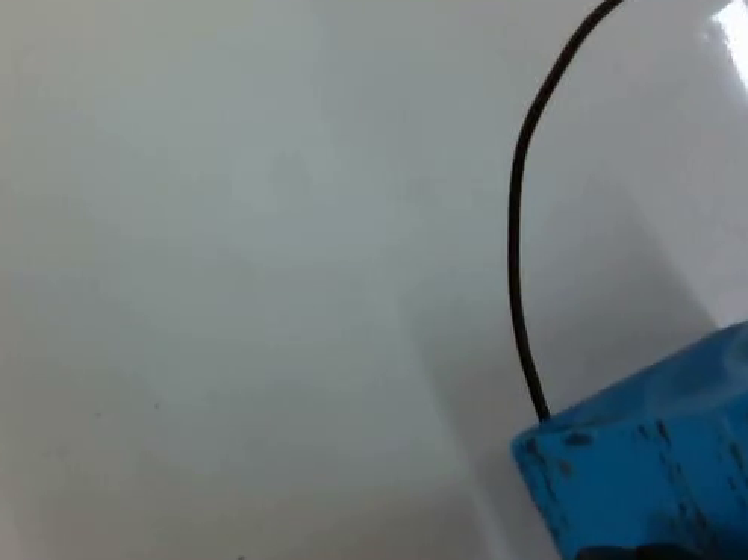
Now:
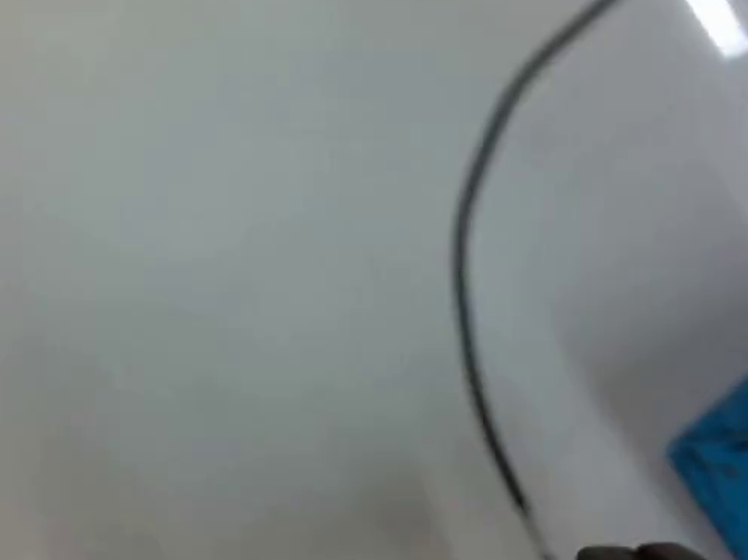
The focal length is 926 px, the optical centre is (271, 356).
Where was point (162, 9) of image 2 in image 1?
out of view
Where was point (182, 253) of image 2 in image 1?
[212, 124]
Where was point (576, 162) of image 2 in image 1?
[630, 83]
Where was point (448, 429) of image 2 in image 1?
[472, 339]
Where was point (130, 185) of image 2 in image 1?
[165, 47]
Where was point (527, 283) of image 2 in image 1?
[568, 201]
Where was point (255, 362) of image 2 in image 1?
[277, 246]
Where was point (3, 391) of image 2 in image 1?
[12, 242]
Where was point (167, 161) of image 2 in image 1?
[206, 27]
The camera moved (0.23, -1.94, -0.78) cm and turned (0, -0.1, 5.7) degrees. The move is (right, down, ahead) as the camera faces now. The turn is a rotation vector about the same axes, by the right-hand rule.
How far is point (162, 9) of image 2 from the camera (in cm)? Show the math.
In image 1: out of view, so can't triangulate
Estimated depth ≈ 17.1 cm
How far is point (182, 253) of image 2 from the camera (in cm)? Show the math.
In image 1: (212, 124)
Lens distortion: small
Without the rotation = (212, 124) rotated by (0, 0.1, -5.7) degrees = (191, 131)
Shift in y = 131 − 253 = -122 px
Pixels from centre = 131 − 356 = -225 px
Depth = (focal length × move down − pixels from centre × move ahead) ÷ shift = (926 × (-1.94) − (-225) × (-0.78)) ÷ (-122) = (-1796.44 − 175.5) ÷ (-122) = -1971.94 ÷ (-122) = 16.2 cm
